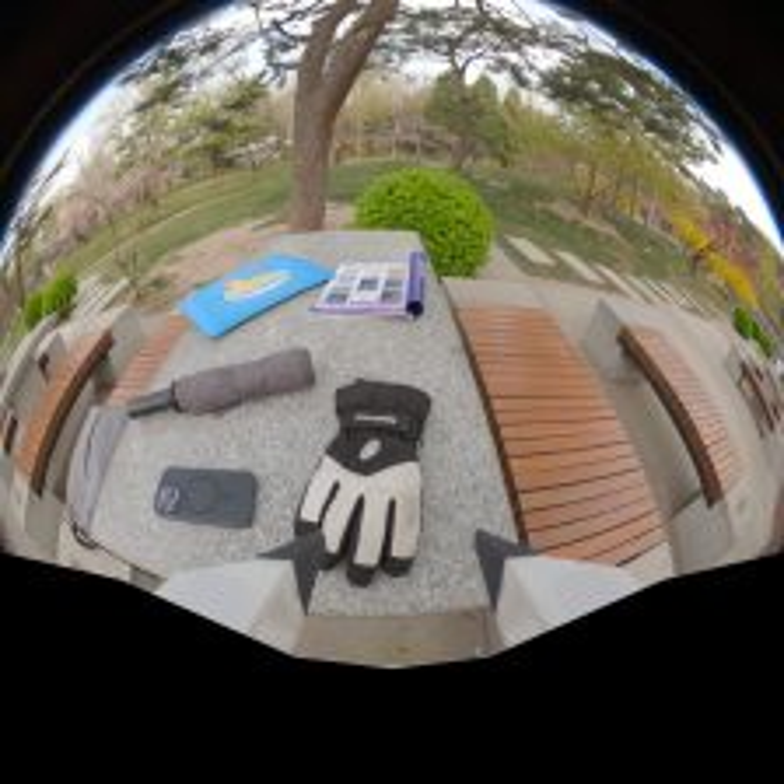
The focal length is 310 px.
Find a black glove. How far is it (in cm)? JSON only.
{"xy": [369, 509], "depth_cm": 27.0}
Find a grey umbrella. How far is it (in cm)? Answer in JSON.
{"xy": [215, 390], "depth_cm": 37.3}
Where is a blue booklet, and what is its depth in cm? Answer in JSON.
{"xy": [225, 302], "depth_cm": 57.4}
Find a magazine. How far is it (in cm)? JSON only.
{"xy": [397, 288], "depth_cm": 65.2}
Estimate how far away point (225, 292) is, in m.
0.605
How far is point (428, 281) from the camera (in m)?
0.714
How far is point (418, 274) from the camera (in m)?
0.643
